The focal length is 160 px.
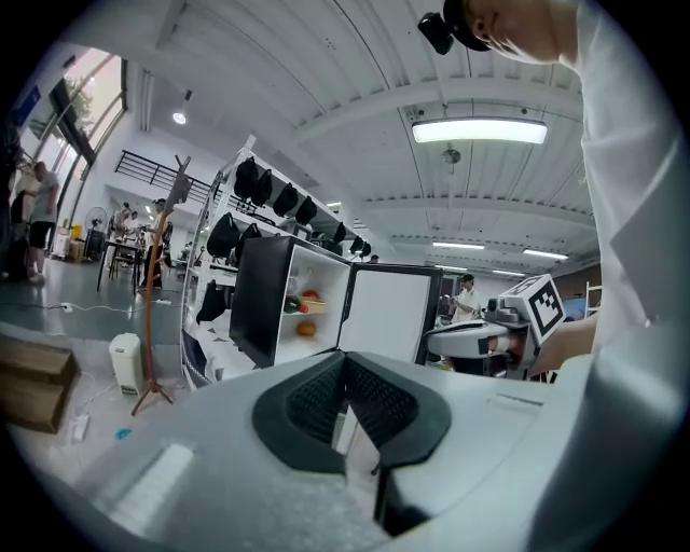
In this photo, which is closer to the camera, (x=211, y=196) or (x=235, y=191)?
(x=235, y=191)

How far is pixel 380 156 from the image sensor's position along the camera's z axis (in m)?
1.999

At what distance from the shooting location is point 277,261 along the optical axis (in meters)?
0.507

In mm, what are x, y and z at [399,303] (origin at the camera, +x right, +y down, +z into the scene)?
(214, 117, 616)

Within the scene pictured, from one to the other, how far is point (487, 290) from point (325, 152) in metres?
5.530

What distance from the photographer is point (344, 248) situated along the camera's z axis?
247.0 centimetres

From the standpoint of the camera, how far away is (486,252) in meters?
3.909

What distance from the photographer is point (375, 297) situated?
0.692 m

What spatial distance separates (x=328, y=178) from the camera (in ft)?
7.912

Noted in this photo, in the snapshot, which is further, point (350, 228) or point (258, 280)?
point (350, 228)

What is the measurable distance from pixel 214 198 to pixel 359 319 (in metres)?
1.396

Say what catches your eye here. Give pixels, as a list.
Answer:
- yellow container (311, 307)

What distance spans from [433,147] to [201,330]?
108.61 inches

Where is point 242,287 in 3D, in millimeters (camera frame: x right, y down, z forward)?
(-428, 56, 612)

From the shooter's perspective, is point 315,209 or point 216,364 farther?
point 315,209

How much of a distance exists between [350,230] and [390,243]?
3140mm

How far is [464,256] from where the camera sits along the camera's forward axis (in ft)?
14.109

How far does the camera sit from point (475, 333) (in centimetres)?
16.1
